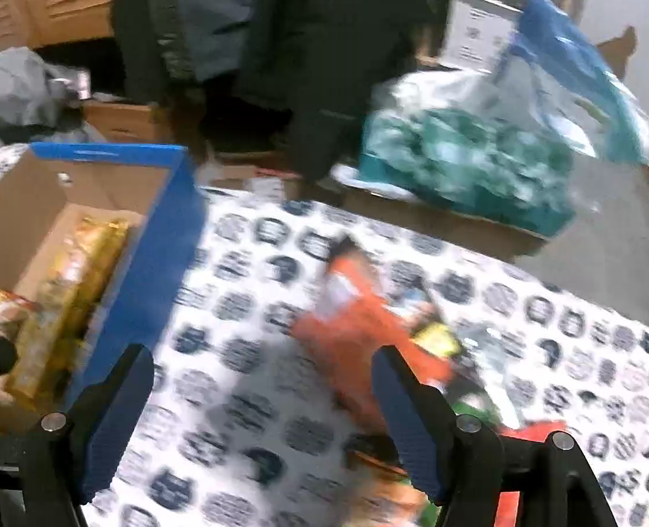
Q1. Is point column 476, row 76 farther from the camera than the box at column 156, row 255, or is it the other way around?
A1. point column 476, row 76

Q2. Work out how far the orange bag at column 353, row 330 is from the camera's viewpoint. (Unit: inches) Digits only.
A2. 10

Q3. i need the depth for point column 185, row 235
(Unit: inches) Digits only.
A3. 13

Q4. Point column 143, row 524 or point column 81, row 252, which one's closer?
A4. point column 143, row 524

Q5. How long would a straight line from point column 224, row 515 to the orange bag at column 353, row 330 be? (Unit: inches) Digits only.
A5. 7

